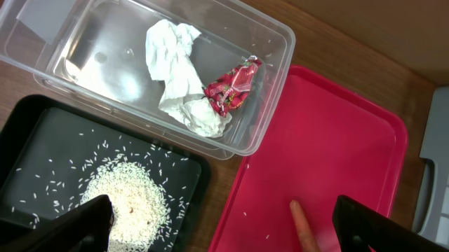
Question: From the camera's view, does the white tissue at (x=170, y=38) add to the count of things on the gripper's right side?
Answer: no

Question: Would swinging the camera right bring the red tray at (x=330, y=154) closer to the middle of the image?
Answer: yes

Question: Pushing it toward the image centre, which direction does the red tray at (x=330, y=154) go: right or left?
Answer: left

